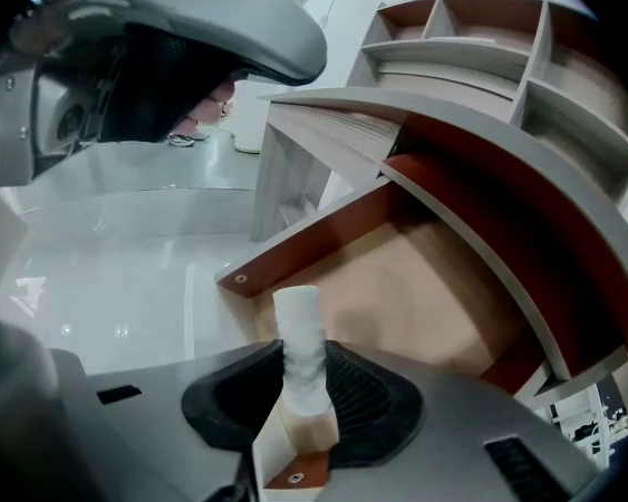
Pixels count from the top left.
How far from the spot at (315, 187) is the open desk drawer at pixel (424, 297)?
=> 797 millimeters
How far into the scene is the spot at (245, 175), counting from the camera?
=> 888 millimeters
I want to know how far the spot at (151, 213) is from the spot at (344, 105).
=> 954 millimeters
